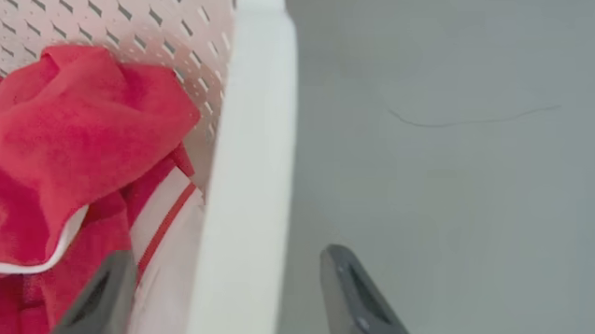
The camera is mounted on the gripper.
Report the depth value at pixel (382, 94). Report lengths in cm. It's 23.3cm away.
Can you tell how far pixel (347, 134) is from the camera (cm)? The depth is 23.0cm.
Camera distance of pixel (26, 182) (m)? Estimated at 0.115m.
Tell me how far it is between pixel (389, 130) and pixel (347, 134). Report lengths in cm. Around 2.0cm.
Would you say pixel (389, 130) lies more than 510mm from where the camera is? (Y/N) N.
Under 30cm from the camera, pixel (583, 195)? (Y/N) Y.
